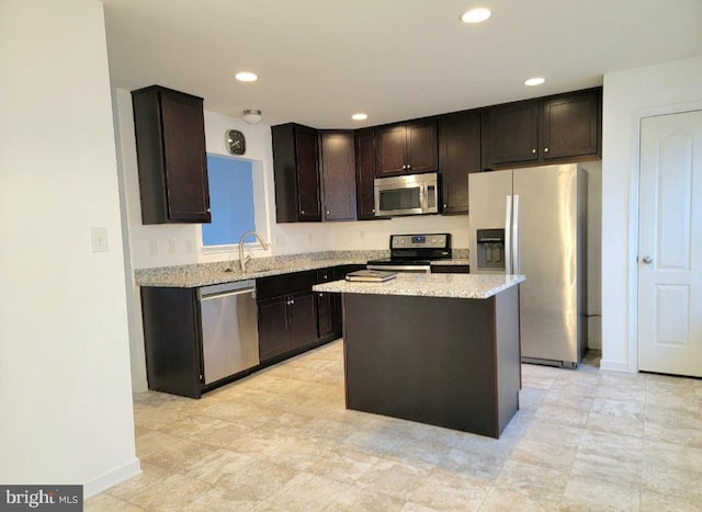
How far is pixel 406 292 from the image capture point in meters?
2.44

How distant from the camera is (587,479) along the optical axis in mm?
2039

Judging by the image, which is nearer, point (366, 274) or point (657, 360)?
point (366, 274)

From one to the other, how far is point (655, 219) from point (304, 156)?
329 cm

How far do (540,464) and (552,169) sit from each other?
2.32 m

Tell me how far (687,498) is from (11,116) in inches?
129

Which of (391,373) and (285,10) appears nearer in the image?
(285,10)

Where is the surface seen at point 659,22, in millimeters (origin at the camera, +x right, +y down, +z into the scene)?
(1796, -1359, 2535)

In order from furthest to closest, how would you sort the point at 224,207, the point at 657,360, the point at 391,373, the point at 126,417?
the point at 224,207 → the point at 657,360 → the point at 391,373 → the point at 126,417

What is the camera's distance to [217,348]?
340 centimetres

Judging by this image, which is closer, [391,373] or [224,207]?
[391,373]

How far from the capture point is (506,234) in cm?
372

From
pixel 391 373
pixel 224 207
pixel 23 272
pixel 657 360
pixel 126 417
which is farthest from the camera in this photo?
pixel 224 207

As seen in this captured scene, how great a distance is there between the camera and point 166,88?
3.34 metres

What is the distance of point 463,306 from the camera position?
2516mm

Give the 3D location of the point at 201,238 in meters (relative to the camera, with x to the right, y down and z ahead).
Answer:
(-1.38, -0.16, 4.01)

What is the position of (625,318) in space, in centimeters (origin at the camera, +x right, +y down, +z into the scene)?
(221, 50, 351)

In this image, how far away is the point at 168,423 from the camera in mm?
2855

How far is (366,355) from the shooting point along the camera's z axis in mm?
2873

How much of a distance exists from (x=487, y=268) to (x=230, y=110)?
9.08 feet

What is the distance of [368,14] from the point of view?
232 centimetres

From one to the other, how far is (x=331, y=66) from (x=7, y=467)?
2836 millimetres

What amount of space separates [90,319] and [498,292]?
6.81 feet
